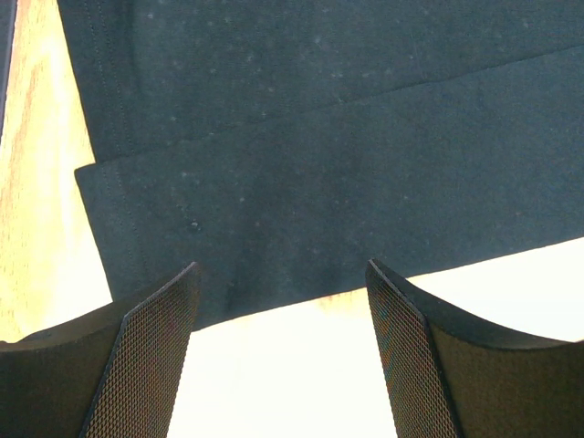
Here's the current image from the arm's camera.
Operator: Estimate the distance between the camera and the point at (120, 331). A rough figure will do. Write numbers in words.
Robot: Eight centimetres.
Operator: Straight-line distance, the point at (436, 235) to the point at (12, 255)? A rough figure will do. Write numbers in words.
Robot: Twenty-three centimetres.
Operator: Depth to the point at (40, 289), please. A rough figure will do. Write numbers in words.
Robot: Twenty centimetres.
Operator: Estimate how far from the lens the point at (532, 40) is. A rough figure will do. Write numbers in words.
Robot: Eighteen centimetres.
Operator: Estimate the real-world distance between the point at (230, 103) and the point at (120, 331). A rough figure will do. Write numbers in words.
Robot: Thirteen centimetres.
